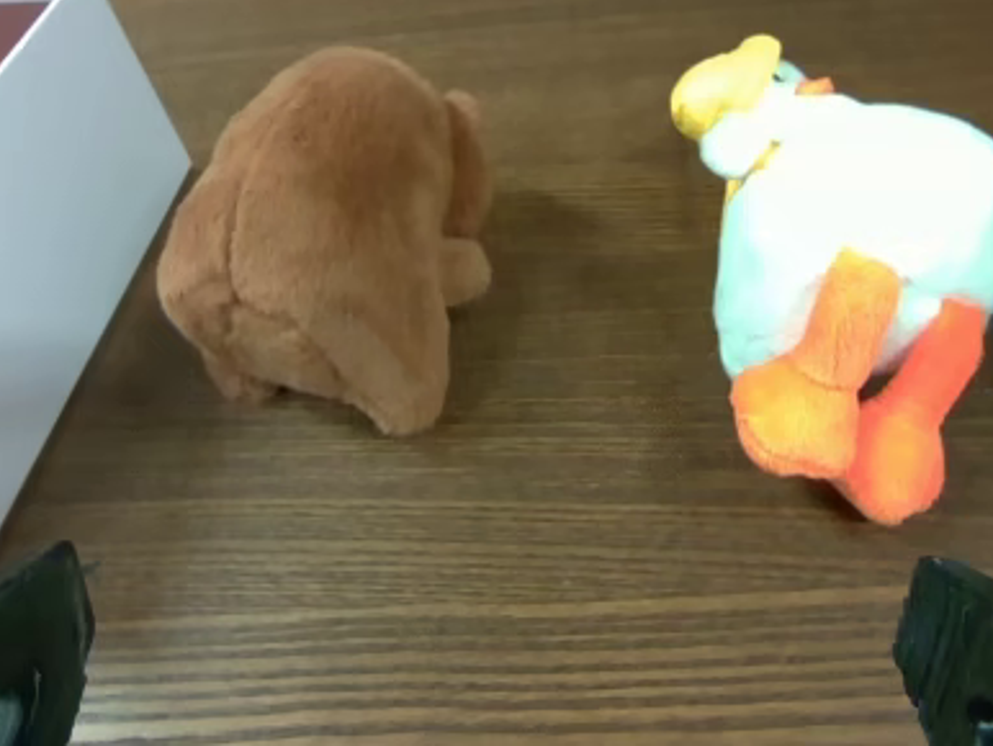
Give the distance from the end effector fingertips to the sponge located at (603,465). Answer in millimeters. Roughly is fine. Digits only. not in this picture
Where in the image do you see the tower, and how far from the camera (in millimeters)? no tower visible
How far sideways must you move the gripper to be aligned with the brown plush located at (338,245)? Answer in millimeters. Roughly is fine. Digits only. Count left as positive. 45
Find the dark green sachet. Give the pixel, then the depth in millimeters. not in frame
